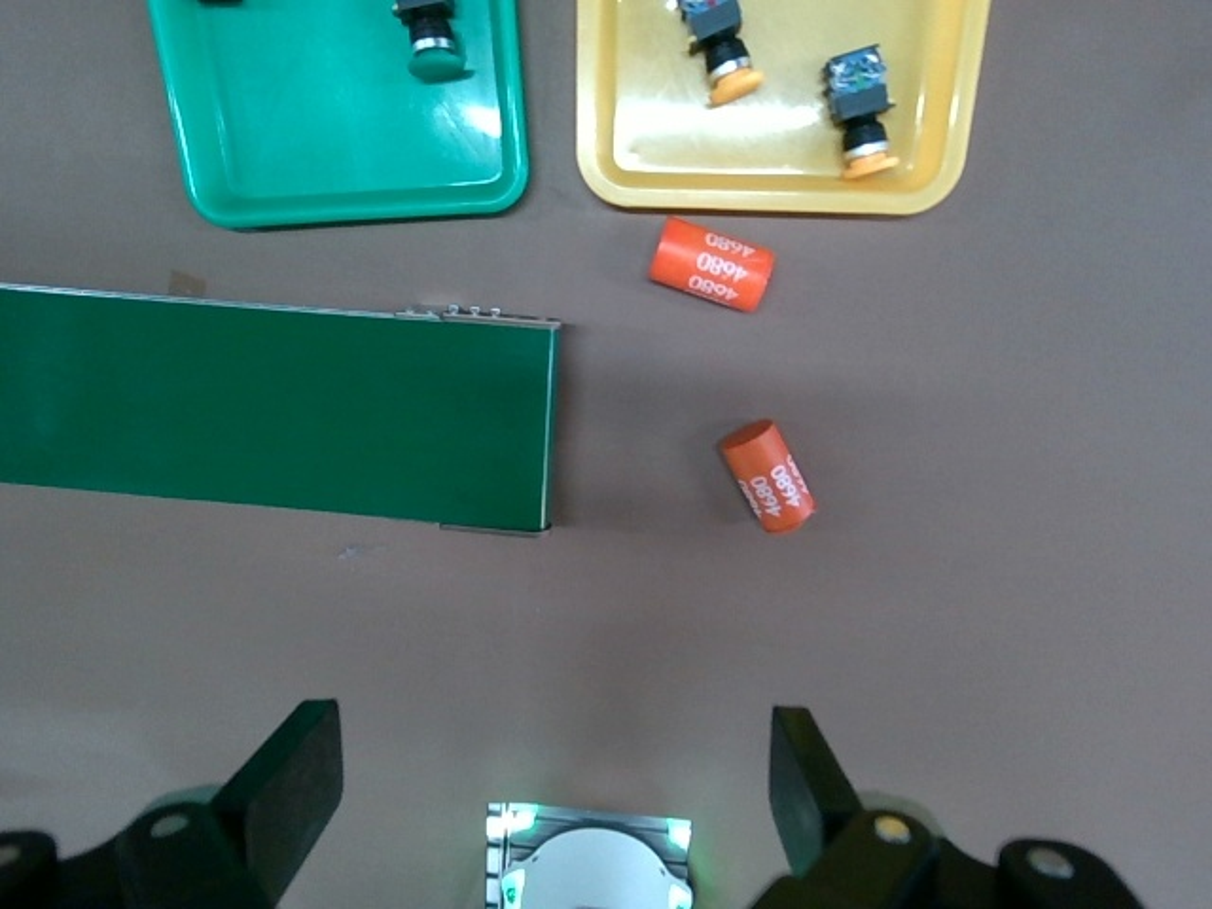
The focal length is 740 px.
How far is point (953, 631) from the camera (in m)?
0.63
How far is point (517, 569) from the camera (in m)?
0.64
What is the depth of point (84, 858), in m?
0.11
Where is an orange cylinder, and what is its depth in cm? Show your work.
Pixel: (754, 453)
Endpoints: (744, 428), (794, 528)
Size in the image = sqrt((794 - 744)**2 + (528 - 428)**2) = 112 px
Real size ~ 8.6 cm
Distance from the camera = focal length * real size / size in the image = 740 * 8.6 / 112 = 56.8 cm
